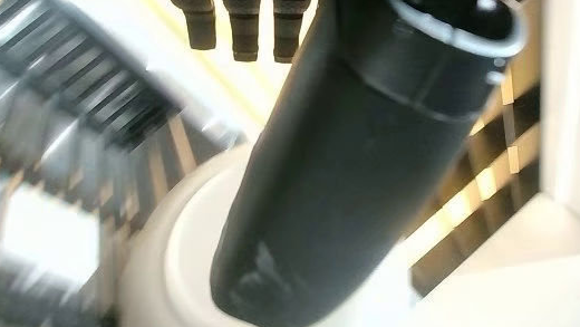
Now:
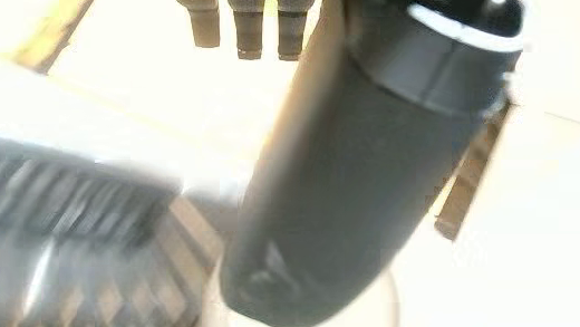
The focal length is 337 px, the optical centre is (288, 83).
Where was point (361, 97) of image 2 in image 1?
on the gripper
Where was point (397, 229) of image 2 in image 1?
on the gripper
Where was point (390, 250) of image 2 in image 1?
on the gripper
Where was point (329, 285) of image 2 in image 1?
on the gripper
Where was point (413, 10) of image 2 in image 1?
moved
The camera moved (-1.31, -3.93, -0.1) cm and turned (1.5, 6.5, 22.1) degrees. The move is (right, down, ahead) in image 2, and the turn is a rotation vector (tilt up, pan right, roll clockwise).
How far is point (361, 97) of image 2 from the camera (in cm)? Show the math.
Same point in image 1: it moves with the camera, so can't triangulate
Depth ≈ 5.8 cm
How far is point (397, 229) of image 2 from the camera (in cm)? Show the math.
Same point in image 1: it moves with the camera, so can't triangulate
Depth ≈ 7.1 cm
